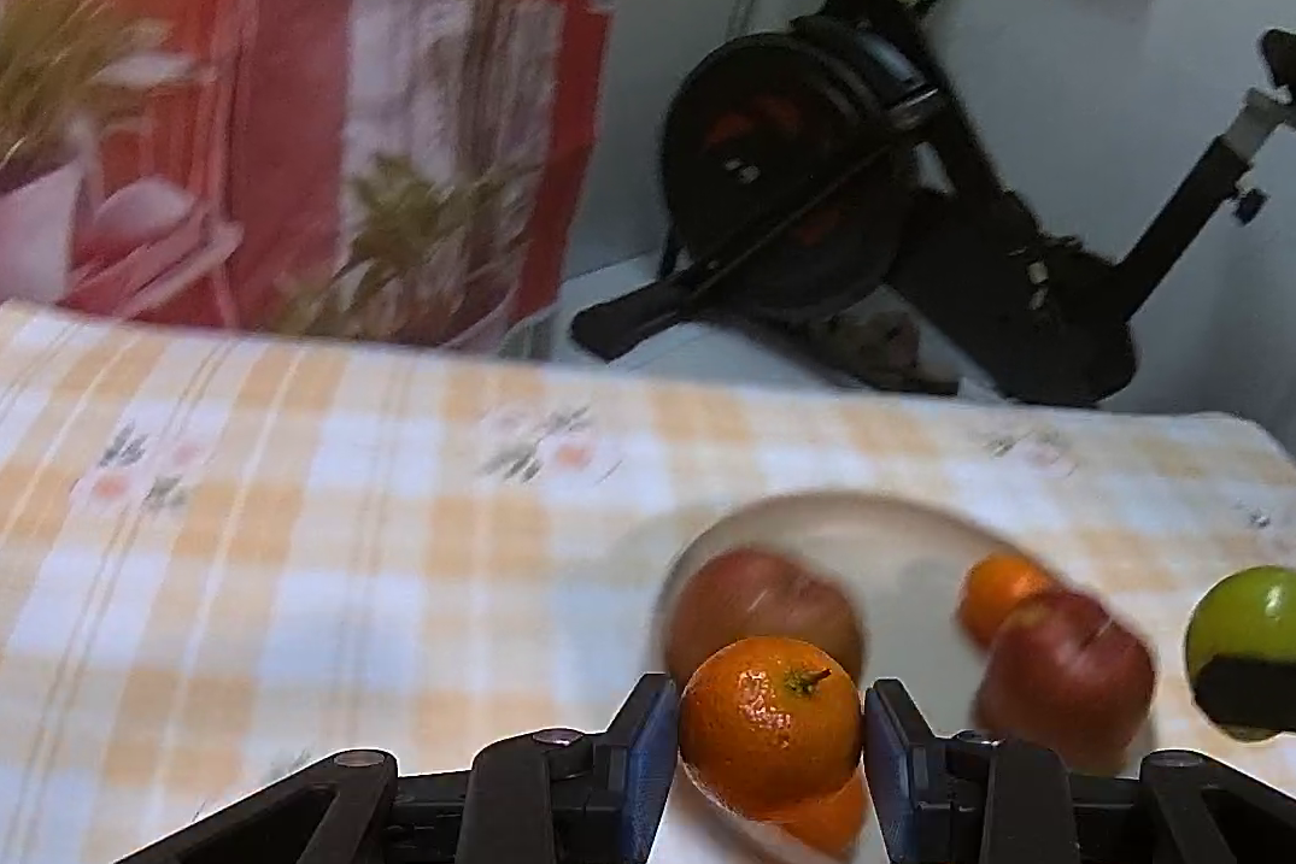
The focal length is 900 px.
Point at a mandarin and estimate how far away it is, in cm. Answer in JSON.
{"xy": [769, 727], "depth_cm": 13.4}
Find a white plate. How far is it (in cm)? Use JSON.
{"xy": [905, 538], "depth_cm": 39.1}
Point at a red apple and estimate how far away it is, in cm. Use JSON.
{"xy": [1068, 676], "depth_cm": 28.9}
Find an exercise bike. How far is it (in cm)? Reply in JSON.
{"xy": [905, 152], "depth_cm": 124.3}
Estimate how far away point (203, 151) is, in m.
0.51
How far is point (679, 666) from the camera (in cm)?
28.1
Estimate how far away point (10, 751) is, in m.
0.21
